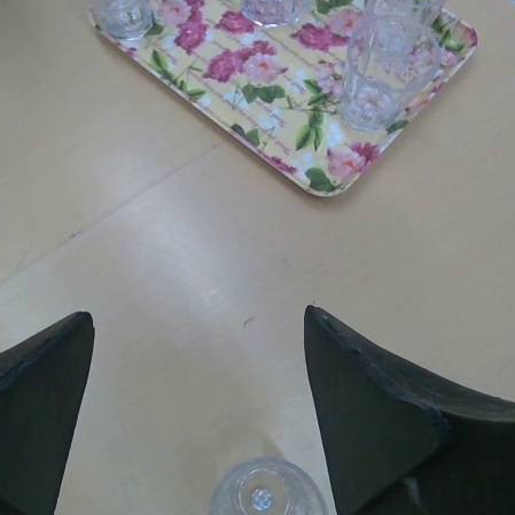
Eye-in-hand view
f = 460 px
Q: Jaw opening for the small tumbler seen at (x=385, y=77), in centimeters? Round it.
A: Around 7 cm, I'd say.
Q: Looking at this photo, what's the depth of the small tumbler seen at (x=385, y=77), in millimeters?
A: It's about 384 mm away.
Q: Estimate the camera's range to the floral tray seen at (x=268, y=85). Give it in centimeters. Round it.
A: The depth is 39 cm.
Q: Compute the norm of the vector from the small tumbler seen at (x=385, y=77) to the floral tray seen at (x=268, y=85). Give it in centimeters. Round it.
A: Looks like 10 cm.
